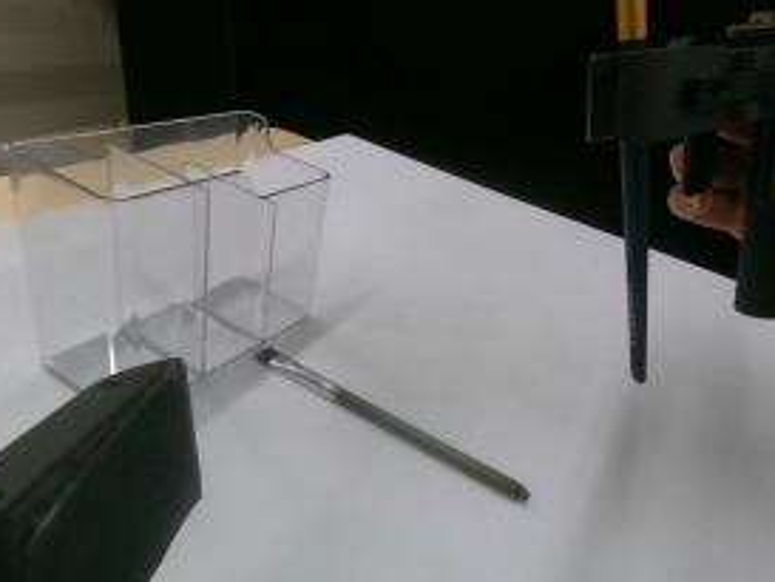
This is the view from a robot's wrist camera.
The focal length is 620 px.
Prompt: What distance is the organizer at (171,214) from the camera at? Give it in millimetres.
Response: 229 millimetres

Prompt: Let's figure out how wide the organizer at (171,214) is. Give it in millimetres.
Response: 129 millimetres

